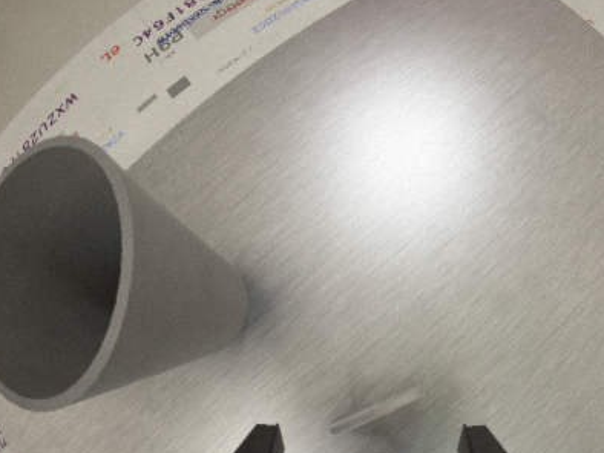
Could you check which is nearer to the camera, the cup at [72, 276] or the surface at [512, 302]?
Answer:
cup at [72, 276]
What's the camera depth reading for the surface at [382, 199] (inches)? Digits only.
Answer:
7.0
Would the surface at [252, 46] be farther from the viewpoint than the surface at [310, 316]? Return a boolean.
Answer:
True
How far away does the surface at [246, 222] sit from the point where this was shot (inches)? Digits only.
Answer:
7.4
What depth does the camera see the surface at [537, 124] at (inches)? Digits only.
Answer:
6.8
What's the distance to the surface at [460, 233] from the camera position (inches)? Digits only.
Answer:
6.6
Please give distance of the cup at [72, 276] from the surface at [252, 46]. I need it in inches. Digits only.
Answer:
6.2
